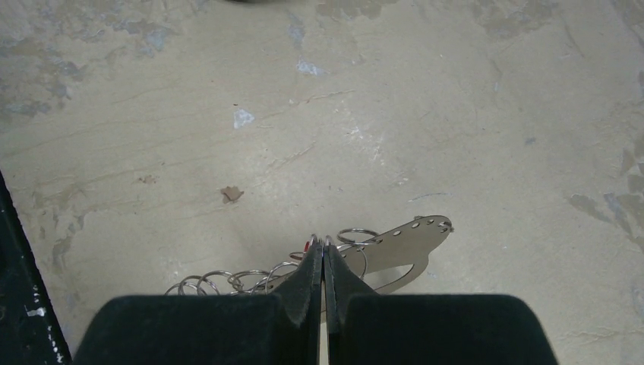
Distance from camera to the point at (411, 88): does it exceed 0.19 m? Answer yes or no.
Yes
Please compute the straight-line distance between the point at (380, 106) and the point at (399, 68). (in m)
It comes to 0.040 m.
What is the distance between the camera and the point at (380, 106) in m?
Roughly 0.271 m from the viewpoint.
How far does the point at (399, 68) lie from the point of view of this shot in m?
That's 0.281 m.
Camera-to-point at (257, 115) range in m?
0.266 m from the camera.
